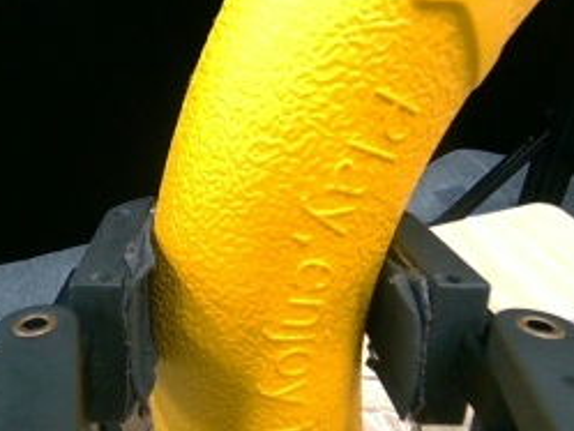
what is the distance from camera to the spot at pixel (517, 125) minus the distance to the spot at pixel (277, 185)
Use centimeters. A rough figure will do. Spell it out.
One hundred fifty-two centimetres.
Taking the spot at pixel (247, 289) as the reference, how far behind it is the spot at pixel (91, 104) in depth? Use centimeters. A rough figure will do. Spell it out.
One hundred seven centimetres.
What is the distance between the camera and the spot at pixel (116, 72)? Use centimeters. A rough figure will do. Spell it out.
One hundred twelve centimetres.
From the viewpoint of this shot, is the spot at pixel (277, 40) under 3.4 centimetres away?
No.
From the spot at pixel (277, 185), how far is the spot at pixel (452, 231)? Use centimeters. A rough figure will do. Spell it out.
Sixty centimetres.
What distance is the spot at pixel (452, 231) from the camera at? Use centimeters. A rough figure will do. Spell it out.
Sixty-four centimetres.
